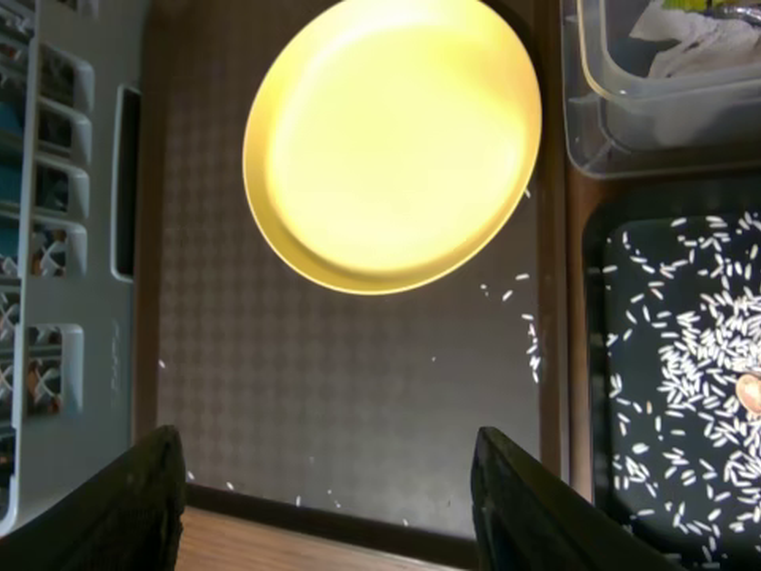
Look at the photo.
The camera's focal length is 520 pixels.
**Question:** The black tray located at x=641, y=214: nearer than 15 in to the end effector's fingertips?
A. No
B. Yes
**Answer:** B

